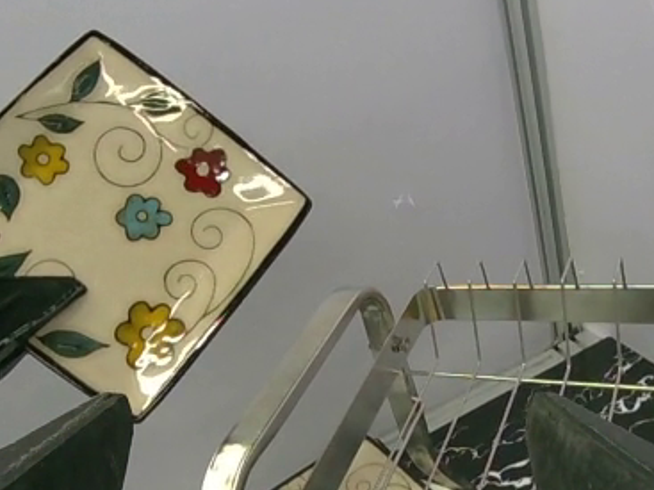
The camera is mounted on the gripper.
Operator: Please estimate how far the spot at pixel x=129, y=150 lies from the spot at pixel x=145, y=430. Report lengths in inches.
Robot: Straight line: 17.2 in.
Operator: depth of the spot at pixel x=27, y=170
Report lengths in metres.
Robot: 0.499 m or so.
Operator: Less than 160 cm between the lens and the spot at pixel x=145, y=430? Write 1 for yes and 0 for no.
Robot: 1
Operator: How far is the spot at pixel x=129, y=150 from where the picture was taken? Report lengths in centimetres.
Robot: The spot at pixel x=129, y=150 sits about 52.0 cm away.
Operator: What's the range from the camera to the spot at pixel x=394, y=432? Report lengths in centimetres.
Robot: The camera is 92.3 cm from the spot at pixel x=394, y=432.
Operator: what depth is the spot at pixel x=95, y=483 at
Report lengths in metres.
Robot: Approximately 0.124 m.
